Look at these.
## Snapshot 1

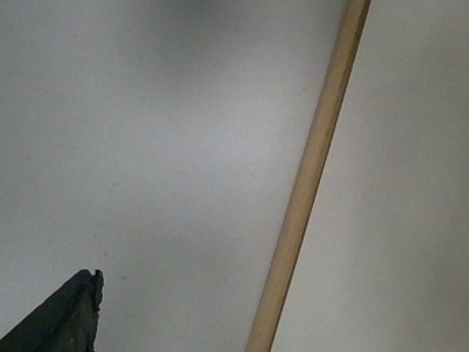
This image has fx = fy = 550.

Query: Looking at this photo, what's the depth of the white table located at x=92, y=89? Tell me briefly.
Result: Somewhere near 21.1 cm.
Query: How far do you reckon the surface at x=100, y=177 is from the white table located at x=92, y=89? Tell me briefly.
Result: Around 3.5 cm, point to point.
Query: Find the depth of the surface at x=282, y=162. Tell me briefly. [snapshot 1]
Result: I'd say 25.3 cm.
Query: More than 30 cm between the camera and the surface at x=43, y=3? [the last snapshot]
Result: No.
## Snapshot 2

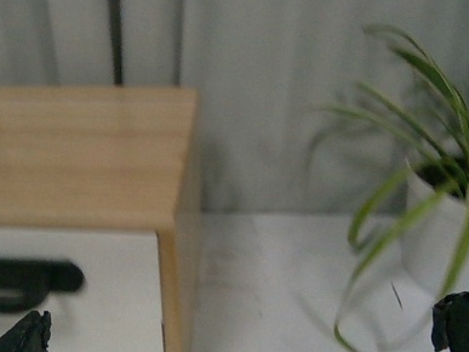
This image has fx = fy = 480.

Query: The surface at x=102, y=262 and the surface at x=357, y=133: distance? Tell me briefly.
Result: Looks like 40.0 cm.
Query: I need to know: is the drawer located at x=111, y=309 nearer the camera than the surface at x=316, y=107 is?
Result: Yes.
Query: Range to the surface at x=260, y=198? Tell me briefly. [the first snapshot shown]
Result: That's 25.0 cm.
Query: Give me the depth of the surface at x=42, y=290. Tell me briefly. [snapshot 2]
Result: Roughly 29.9 cm from the viewpoint.
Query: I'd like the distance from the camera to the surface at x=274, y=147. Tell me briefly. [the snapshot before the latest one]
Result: It's 25.0 cm away.
